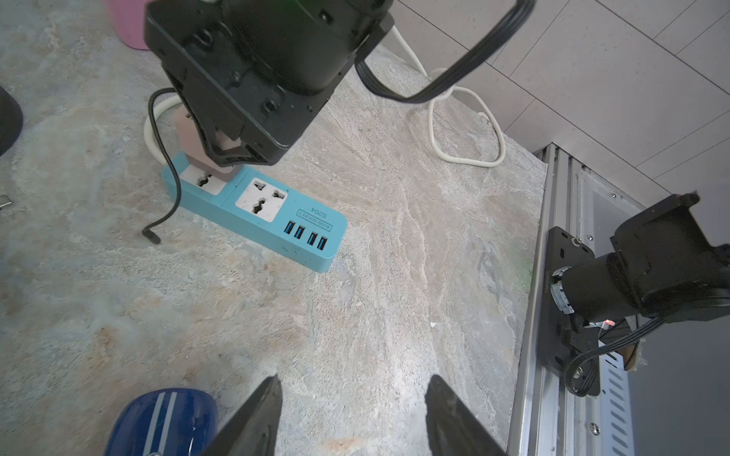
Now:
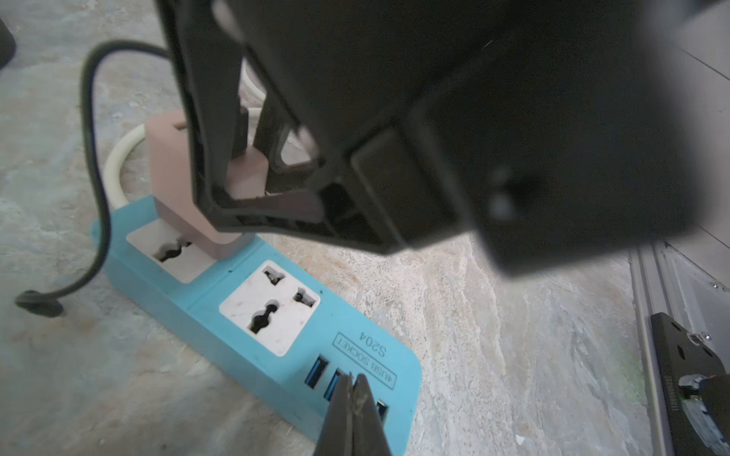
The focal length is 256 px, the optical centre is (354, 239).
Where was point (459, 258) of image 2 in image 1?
[397, 213]
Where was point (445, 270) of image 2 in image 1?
[386, 224]
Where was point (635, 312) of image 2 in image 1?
[538, 229]
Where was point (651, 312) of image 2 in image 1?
[550, 227]
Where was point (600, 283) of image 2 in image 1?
[513, 212]
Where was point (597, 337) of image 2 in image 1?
[501, 253]
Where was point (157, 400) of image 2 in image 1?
[208, 332]
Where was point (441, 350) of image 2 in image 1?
[381, 280]
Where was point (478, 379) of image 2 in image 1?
[406, 294]
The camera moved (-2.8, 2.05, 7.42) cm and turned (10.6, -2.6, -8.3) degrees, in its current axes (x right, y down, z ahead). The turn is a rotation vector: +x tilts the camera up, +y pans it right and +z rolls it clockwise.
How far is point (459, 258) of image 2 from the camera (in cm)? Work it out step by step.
In image 1: (397, 213)
Lens distortion: small
Corrected for the turn = (397, 213) rotated by (-10.6, 2.6, 8.3) degrees = (409, 268)
Disparity in x = 409 - 459 = -50 px
Pixels from centre = 409 - 354 = 55 px
Depth = (focal length * move right - pixels from centre * move ahead) / disparity = (256 * (-2.8) - 55 * 7.42) / (-50) = (-716.8 - 408.1) / (-50) = -1124.9 / (-50) = 22.5 cm
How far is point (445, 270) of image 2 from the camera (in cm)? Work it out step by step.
In image 1: (386, 224)
Lens distortion: small
Corrected for the turn = (386, 224) rotated by (-10.6, 2.6, 8.3) degrees = (397, 277)
Disparity in x = 397 - 445 = -48 px
Pixels from centre = 397 - 354 = 43 px
Depth = (focal length * move right - pixels from centre * move ahead) / disparity = (256 * (-2.8) - 43 * 7.42) / (-48) = (-716.8 - 319.06) / (-48) = -1035.86 / (-48) = 21.6 cm
